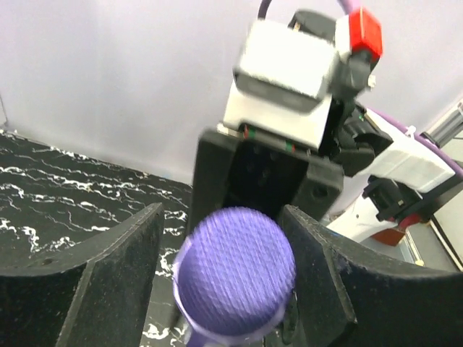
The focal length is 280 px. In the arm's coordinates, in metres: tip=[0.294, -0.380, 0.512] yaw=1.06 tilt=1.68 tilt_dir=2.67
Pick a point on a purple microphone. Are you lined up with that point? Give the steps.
Purple microphone: pixel (235, 267)
Going straight down, the gripper lands: below the image
Gap right in the image ~ -0.004 m
Gap up in the image ~ -0.049 m, after correcting for the viewing angle (in raw pixels, the point is above the landing spot)
Image right, in the arm's axes = (cos(yaw), sin(yaw)) = (cos(1.06), sin(1.06)) = (0.489, 0.872)
Image up, in the arm's axes = (-sin(yaw), cos(yaw)) = (-0.872, 0.489)
Move = gap right * image right + gap up * image up = -0.004 * (0.489, 0.872) + (-0.049) * (-0.872, 0.489) = (0.041, -0.027) m
Goal = tip + move = (0.294, -0.380) + (0.041, -0.027) = (0.335, -0.407) m
Distance to move = sqrt(0.041**2 + (-0.027)**2) = 0.049 m
Lined up (within 0.02 m)? 0.049 >= 0.02, so no
